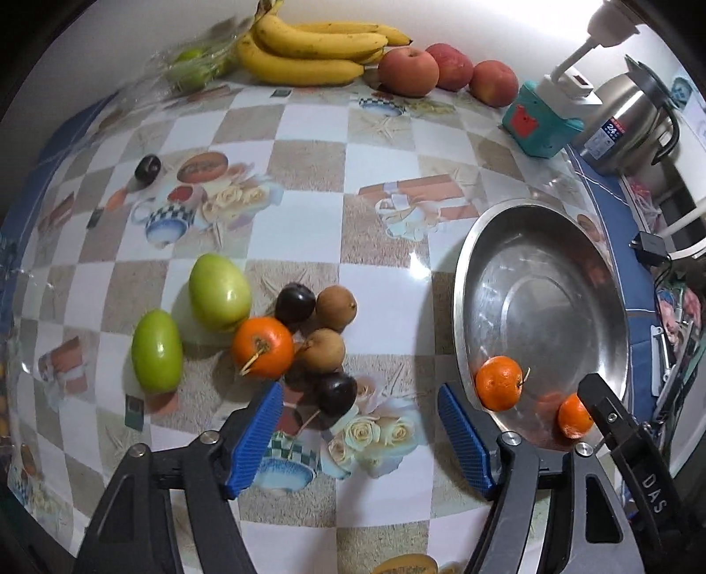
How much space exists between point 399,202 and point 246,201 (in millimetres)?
124

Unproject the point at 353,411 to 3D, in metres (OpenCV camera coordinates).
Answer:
(-0.003, 0.064, 0.165)

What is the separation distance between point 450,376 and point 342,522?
0.128 metres

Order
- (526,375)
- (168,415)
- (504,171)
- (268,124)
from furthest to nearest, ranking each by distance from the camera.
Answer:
(504,171) → (268,124) → (526,375) → (168,415)

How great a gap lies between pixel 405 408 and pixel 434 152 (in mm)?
234

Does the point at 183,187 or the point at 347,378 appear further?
the point at 183,187

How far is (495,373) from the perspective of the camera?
0.155m

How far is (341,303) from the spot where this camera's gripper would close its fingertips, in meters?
0.049

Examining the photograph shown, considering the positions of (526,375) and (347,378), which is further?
(526,375)

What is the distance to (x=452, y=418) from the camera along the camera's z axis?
9.3cm

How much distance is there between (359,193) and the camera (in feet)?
0.670

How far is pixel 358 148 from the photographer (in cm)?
21.6

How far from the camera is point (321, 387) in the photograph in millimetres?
146

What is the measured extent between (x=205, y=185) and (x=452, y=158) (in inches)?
9.24

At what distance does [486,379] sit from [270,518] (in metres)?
0.173

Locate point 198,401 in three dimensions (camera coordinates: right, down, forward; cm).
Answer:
(-10.6, 6.0, 15.1)

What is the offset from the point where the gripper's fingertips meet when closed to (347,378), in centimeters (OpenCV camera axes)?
(-0.6, 0.4, 2.2)

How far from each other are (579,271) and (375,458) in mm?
269

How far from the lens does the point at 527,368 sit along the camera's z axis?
7.42 inches

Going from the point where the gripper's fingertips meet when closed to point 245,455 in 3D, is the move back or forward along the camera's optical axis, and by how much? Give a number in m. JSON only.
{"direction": "back", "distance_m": 0.066}

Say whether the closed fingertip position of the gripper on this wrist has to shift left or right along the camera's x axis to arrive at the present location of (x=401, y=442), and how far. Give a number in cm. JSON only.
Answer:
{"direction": "right", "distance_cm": 3.0}

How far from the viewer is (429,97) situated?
0.259 meters

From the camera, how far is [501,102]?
266mm

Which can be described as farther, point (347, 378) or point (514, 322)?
point (514, 322)

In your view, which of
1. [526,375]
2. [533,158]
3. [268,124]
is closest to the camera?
[526,375]

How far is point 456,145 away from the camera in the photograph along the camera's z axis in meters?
0.236

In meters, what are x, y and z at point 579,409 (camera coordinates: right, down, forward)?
(0.182, 0.081, 0.156)
